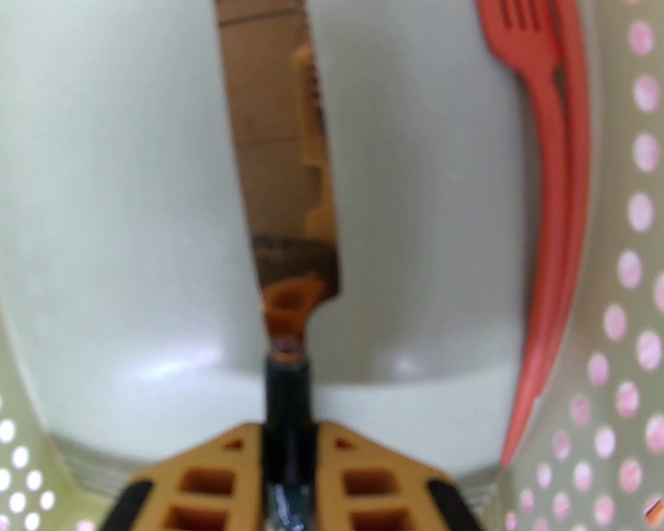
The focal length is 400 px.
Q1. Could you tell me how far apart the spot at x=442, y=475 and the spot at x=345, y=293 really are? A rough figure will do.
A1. Going straight from the spot at x=442, y=475 to the spot at x=345, y=293 covers 2 in.

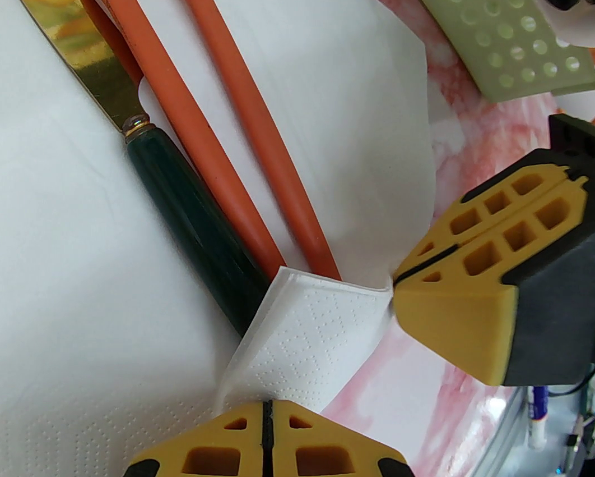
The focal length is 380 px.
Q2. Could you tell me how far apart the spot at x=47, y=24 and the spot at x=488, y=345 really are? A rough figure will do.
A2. Going straight from the spot at x=47, y=24 to the spot at x=488, y=345 covers 5 in.

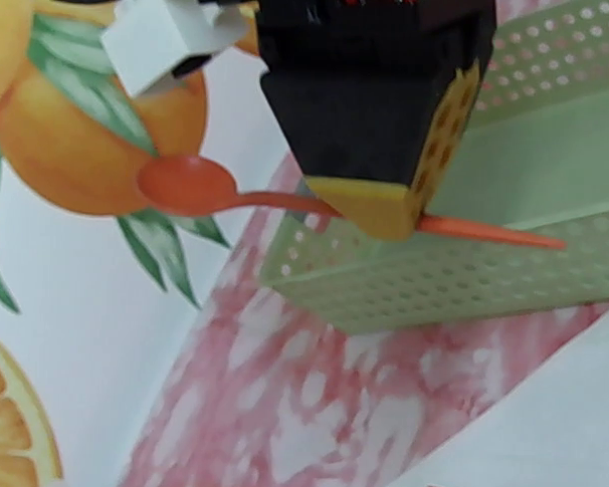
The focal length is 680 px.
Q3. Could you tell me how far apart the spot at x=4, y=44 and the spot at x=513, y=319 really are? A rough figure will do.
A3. Going straight from the spot at x=4, y=44 to the spot at x=513, y=319 covers 22 in.

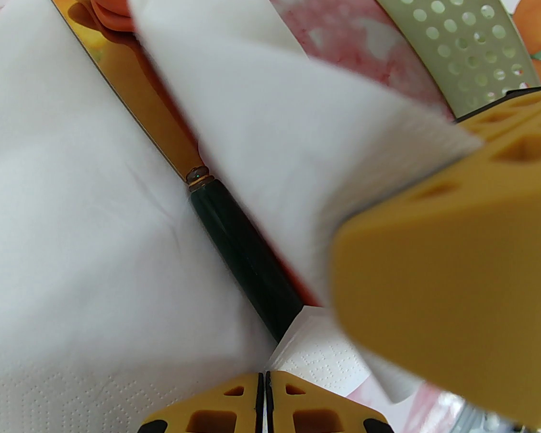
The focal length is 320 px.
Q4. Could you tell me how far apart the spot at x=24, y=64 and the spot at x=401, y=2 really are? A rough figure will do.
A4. Going straight from the spot at x=24, y=64 to the spot at x=401, y=2 covers 8 in.

